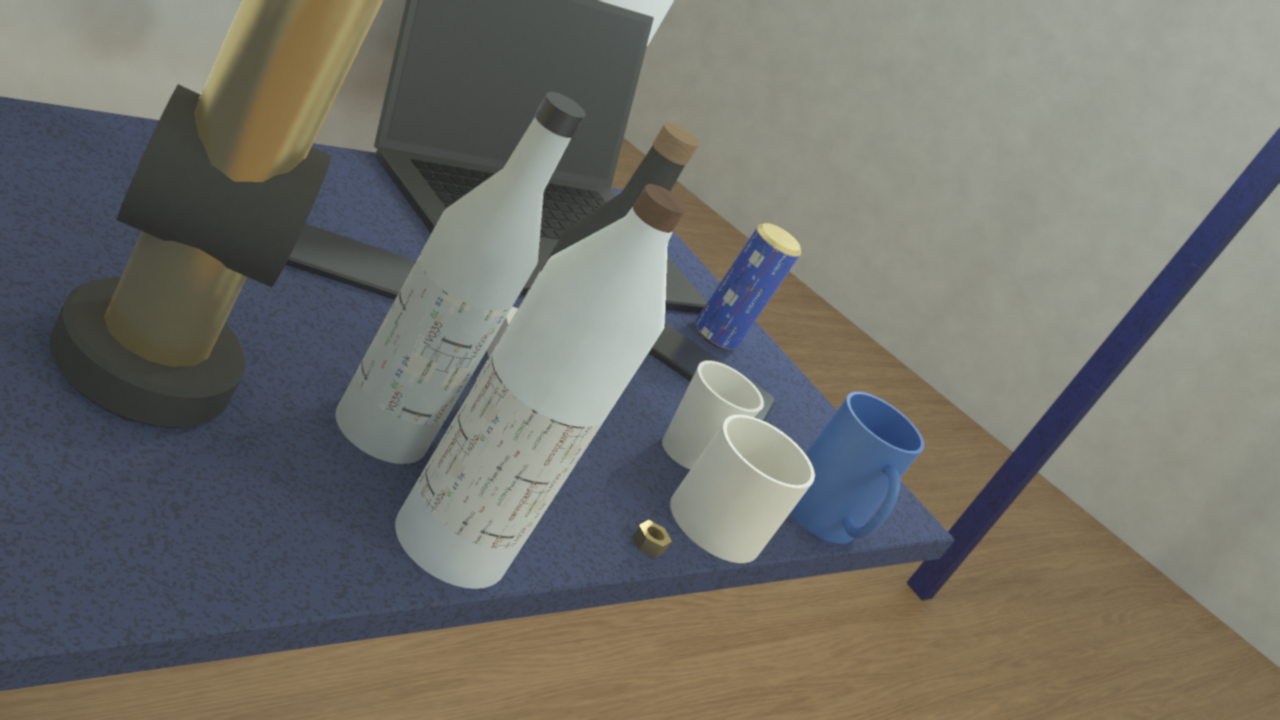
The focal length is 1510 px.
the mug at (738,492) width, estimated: 0.09 m
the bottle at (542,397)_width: 0.09 m
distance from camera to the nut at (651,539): 1.21 m
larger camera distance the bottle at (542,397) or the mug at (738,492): the mug
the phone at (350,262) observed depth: 1.32 m
